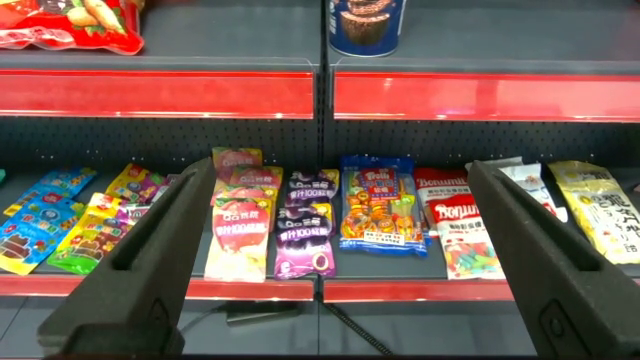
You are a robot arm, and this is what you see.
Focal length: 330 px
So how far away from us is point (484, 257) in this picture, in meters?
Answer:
0.586 m
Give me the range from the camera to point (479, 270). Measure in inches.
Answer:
22.5 in
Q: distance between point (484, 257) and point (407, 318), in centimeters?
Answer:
40.0 cm
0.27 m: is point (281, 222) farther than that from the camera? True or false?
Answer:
True
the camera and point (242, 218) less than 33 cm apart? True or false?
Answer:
False
